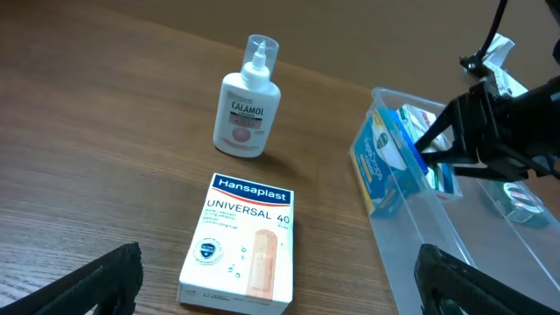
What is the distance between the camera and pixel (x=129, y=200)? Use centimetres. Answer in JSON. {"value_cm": 26.5}
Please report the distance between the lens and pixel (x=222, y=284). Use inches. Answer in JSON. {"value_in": 7.8}
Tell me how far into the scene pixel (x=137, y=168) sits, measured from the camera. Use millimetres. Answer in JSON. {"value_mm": 294}
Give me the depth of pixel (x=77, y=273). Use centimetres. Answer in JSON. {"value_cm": 7.1}
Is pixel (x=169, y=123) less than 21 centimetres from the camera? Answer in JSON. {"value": false}
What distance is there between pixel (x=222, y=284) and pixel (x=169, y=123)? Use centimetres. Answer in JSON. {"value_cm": 23.1}
